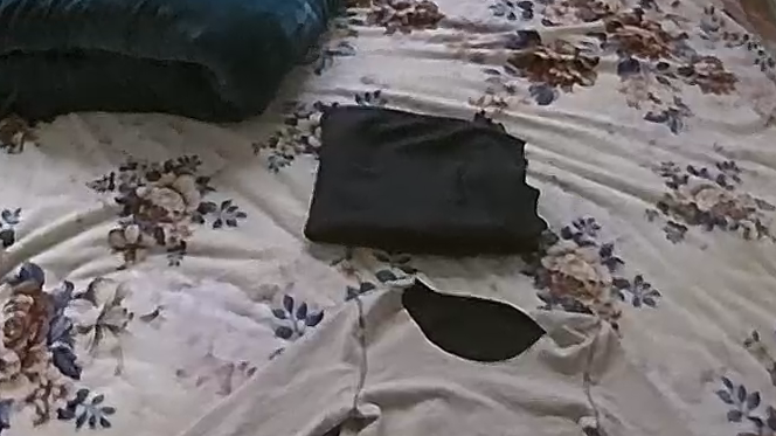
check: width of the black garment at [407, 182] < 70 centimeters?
Yes

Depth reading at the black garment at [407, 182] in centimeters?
100.3 centimeters

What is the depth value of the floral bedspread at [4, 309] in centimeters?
85.4 centimeters

